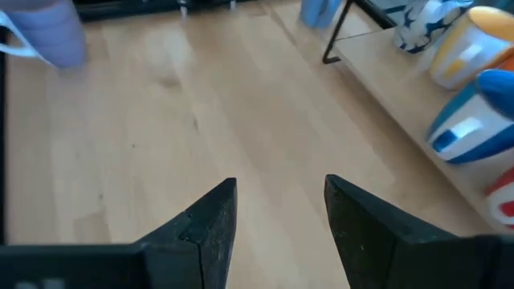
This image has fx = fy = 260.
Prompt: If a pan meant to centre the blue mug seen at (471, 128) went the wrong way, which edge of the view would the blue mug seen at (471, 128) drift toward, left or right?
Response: right

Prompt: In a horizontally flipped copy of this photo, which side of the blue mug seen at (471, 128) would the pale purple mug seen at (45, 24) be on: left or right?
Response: right

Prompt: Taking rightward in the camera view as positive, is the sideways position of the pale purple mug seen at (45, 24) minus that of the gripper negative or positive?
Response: negative

